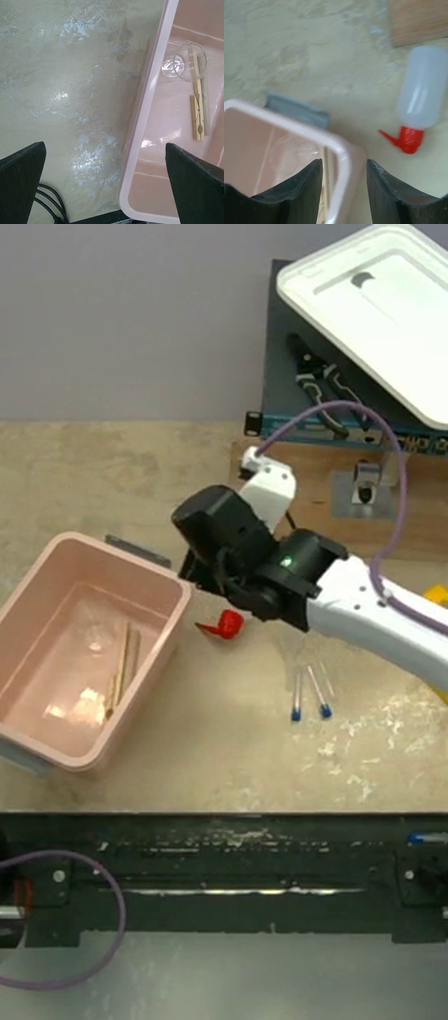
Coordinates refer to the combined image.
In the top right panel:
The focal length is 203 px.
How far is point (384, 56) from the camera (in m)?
0.35
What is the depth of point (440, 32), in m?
0.30
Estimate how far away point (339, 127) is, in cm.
36.9
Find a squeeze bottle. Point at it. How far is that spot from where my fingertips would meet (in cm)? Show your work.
Where the fingertips would meet: at (343, 164), depth ≈ 14.6 cm
Squeeze bottle: at (425, 84), depth ≈ 27.1 cm
Ahead = object depth - fingertip depth = 27.1 - 14.6 = 12.5 cm
Right of the fingertips ≈ 10.8 cm
Down from the fingertips ≈ -7.7 cm
Total distance = √(ahead² + right² + down²) = √(12.5² + 10.8² + (-7.7)²) = 18.2 cm
